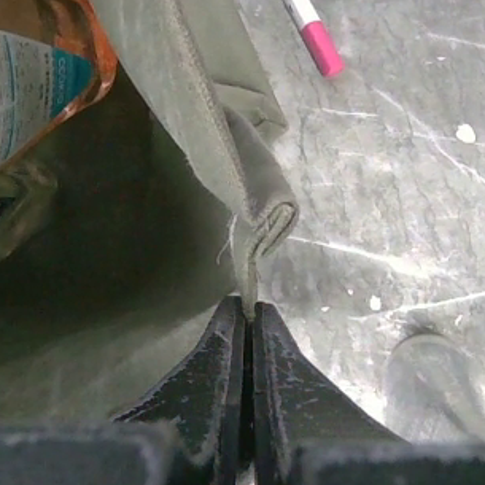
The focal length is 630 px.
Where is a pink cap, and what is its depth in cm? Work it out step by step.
Location: (317, 40)
Edges: (310, 25), (335, 74)
Apparent size = √((335 − 310)² + (74 − 25)²) = 55 px
Actual size ≈ 3.1 cm
Depth = focal length × actual size ÷ apparent size = 630 × 3.1 ÷ 55 = 35.5 cm
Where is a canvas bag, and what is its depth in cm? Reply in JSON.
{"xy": [108, 264], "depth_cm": 37.4}
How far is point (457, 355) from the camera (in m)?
0.32
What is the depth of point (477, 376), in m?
0.35
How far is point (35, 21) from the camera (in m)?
0.26
